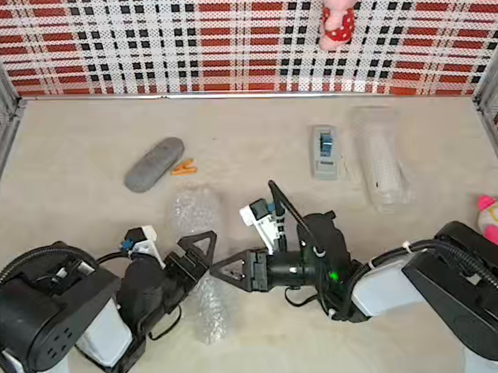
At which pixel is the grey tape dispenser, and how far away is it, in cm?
(325, 140), 107.1 cm
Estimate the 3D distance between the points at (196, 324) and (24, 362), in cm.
40.1
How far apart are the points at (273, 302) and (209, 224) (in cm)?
18.2
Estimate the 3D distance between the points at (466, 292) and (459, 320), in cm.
2.9
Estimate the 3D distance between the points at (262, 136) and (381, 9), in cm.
38.3
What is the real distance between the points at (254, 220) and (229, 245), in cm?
12.1
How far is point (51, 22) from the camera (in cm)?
111.8
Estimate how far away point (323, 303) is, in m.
0.737
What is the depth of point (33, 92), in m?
1.274
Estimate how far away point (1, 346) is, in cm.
49.7
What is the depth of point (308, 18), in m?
1.120
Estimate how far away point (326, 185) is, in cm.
107.5
